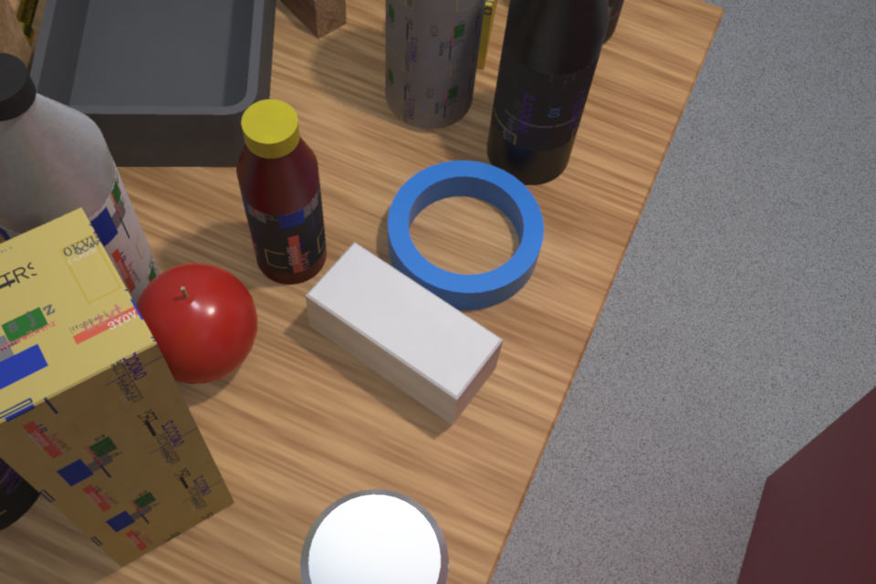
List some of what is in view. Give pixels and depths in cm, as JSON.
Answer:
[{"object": "block", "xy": [403, 332], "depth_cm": 55.7}]

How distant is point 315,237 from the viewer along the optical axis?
585mm

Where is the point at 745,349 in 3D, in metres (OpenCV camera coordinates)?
(0.501, 0.093, 1.537)

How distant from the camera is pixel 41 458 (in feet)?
1.238

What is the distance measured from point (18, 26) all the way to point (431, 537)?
43.6 centimetres

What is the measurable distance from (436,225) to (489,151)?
6.9cm

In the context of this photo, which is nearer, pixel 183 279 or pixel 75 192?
pixel 75 192

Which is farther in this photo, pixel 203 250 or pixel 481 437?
pixel 203 250

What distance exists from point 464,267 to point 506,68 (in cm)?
13.3

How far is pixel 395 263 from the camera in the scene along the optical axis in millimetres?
617

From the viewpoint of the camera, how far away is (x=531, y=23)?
541mm

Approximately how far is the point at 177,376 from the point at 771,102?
1.523 m

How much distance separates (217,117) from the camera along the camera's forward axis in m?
0.611

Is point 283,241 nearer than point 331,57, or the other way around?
point 283,241

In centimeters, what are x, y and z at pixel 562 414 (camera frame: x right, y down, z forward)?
(19.3, 19.0, 146.6)

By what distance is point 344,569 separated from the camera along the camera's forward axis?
41.4cm

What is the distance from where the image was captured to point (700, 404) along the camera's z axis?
148.6cm

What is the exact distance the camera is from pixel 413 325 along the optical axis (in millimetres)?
559
